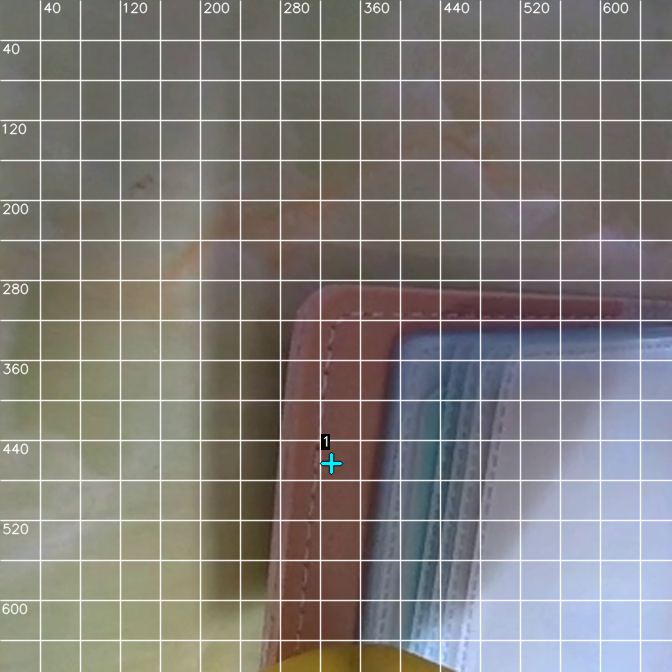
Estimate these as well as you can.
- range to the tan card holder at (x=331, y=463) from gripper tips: 25 mm
